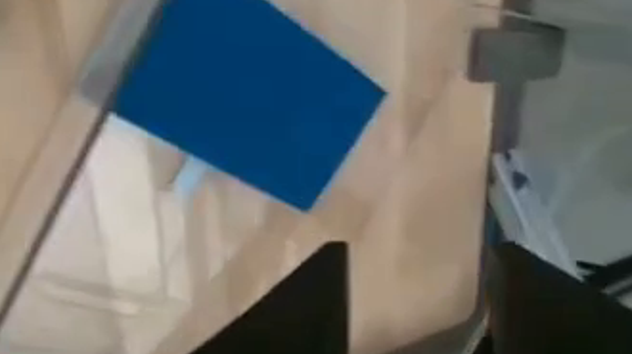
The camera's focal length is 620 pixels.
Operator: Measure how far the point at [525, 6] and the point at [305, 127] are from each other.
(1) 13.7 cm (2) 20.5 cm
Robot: 1
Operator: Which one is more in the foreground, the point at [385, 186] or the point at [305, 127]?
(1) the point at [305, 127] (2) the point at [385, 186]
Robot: 1
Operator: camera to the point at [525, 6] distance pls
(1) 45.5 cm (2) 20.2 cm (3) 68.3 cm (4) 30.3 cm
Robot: 4
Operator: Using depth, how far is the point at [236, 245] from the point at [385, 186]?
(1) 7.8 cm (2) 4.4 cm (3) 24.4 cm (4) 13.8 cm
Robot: 1
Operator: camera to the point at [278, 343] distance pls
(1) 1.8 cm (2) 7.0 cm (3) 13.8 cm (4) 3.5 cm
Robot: 2
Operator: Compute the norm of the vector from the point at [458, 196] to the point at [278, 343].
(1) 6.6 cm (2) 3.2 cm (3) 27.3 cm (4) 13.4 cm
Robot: 3
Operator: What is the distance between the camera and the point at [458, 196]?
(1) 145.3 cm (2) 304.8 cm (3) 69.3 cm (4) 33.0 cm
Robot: 4
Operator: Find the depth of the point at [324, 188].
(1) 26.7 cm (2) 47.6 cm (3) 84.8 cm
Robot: 1
